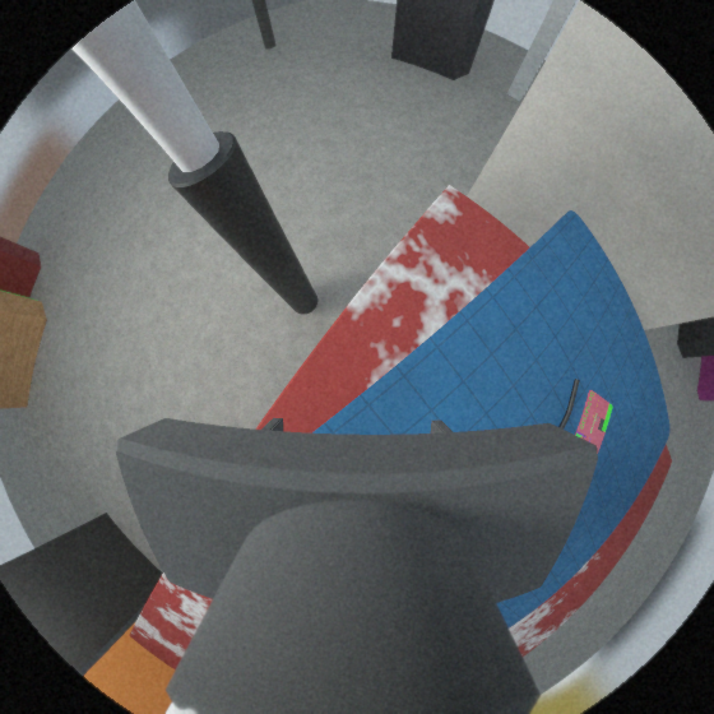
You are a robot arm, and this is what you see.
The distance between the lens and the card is 19.0 cm.
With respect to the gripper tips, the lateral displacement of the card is 25.1 cm to the right.
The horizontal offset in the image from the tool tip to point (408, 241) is 4.3 cm to the right.
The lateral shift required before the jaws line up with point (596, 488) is 27.8 cm to the right.
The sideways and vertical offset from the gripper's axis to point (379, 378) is 1.7 cm to the right and 2.5 cm up.
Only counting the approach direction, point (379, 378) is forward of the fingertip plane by 4.3 cm.
